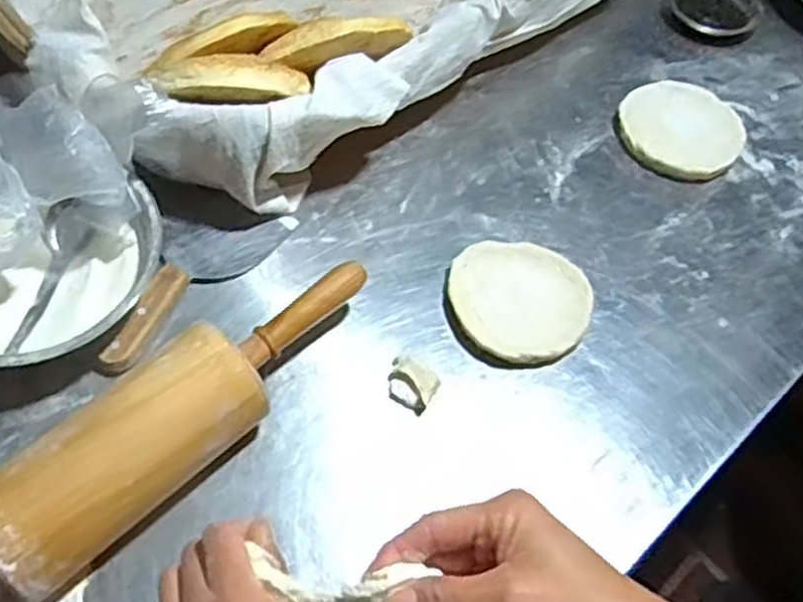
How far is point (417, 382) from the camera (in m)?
0.574
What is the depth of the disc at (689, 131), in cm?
72.7
